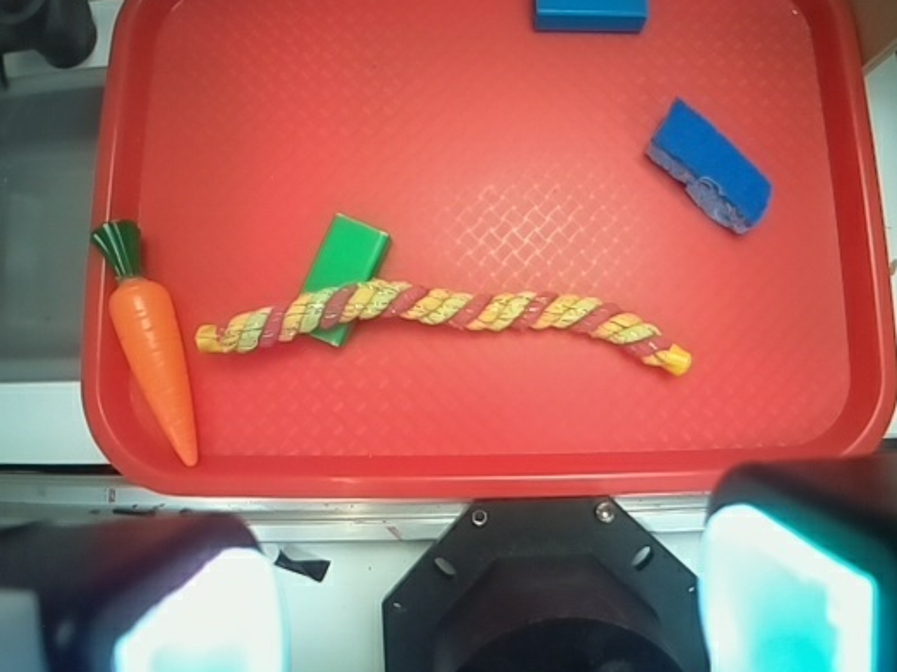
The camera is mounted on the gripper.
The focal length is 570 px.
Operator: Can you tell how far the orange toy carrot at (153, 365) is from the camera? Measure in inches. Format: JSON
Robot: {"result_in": 10.3}
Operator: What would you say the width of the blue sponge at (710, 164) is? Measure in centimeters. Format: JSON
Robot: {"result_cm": 3.1}
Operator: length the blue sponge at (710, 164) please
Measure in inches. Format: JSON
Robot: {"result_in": 2.8}
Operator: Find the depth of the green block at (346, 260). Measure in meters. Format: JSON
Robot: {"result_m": 0.274}
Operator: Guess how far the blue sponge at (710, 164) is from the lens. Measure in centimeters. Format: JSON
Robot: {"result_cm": 28.1}
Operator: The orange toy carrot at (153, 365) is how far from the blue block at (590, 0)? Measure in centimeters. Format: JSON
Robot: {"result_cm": 28.7}
